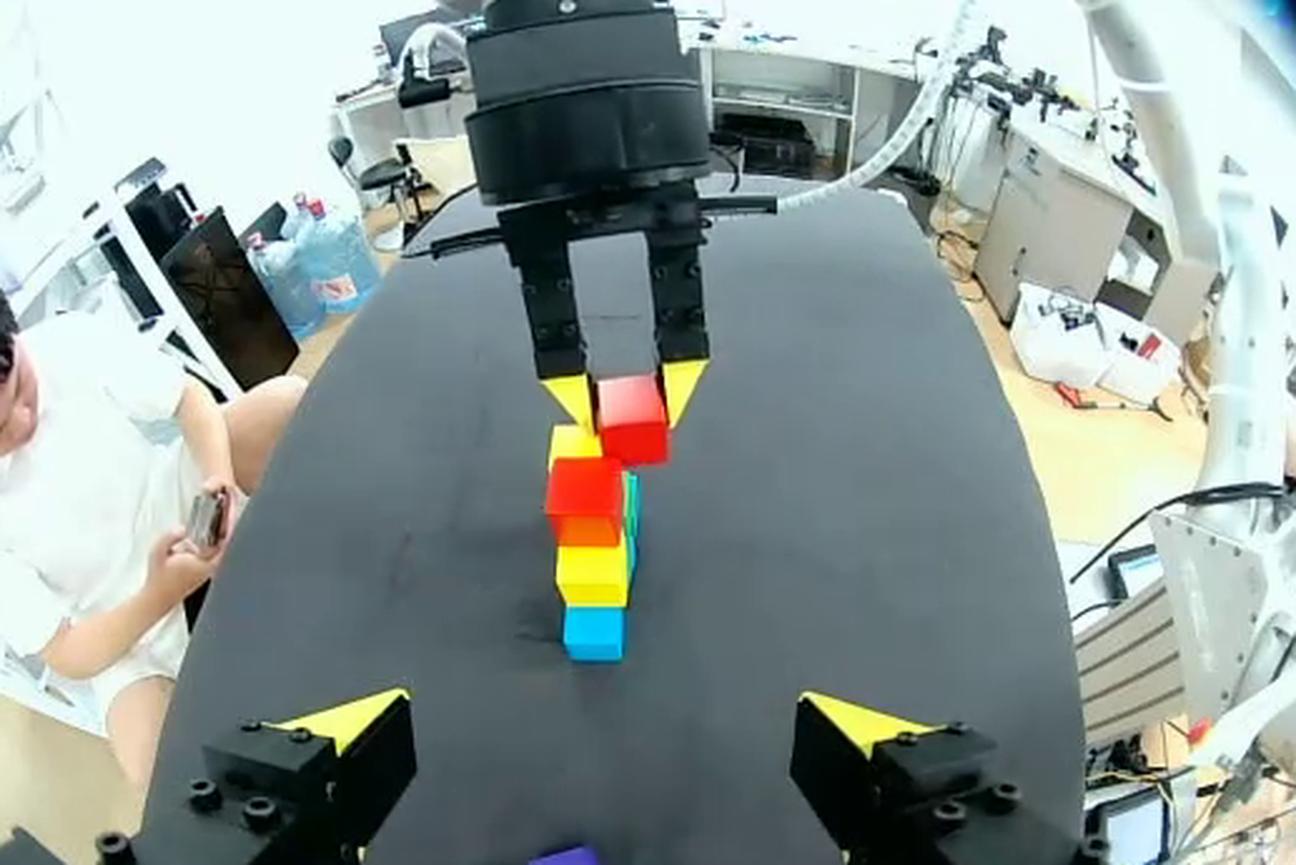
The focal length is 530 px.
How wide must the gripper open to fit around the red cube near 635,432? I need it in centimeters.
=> Roughly 3.1 centimeters
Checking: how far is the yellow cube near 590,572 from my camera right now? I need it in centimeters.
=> Roughly 23.8 centimeters
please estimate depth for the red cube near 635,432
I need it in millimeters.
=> Roughly 234 millimeters
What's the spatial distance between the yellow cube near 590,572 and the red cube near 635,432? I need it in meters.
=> Roughly 0.066 meters
